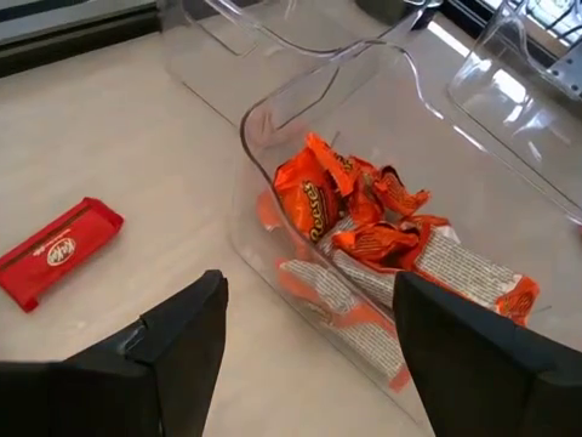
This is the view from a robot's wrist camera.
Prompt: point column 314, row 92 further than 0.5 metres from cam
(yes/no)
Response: no

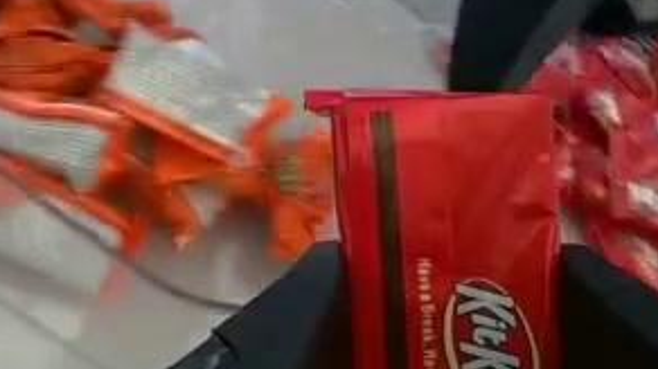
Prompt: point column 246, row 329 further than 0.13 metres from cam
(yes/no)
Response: no

